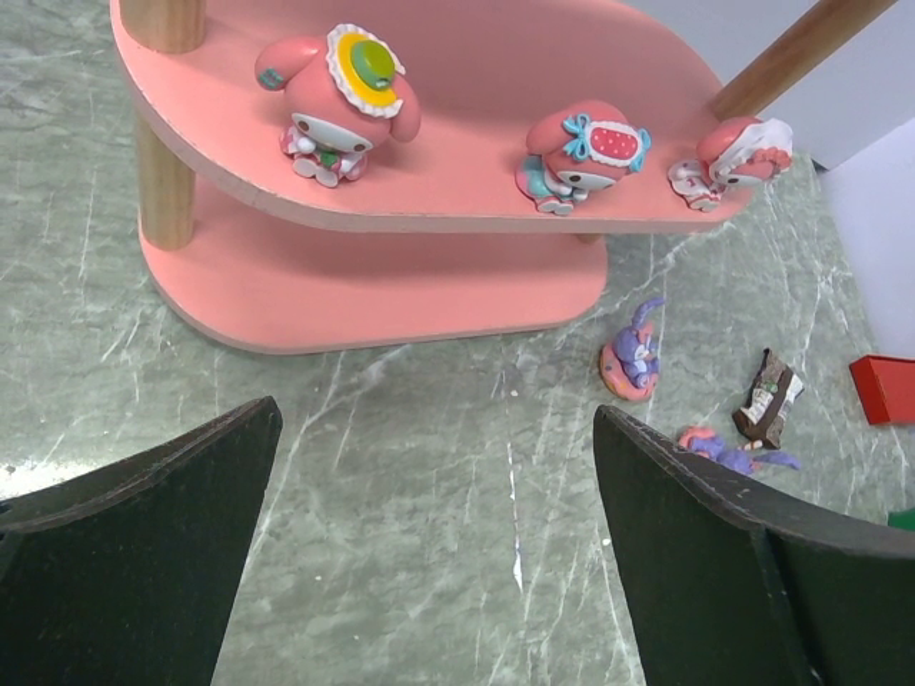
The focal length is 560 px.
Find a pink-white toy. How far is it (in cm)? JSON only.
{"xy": [350, 99], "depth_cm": 18.7}
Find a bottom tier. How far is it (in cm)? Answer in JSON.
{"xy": [268, 285], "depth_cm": 38.3}
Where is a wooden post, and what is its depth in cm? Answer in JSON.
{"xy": [831, 22], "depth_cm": 32.5}
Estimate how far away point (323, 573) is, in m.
0.360
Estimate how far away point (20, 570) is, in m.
0.062
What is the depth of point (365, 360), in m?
0.426
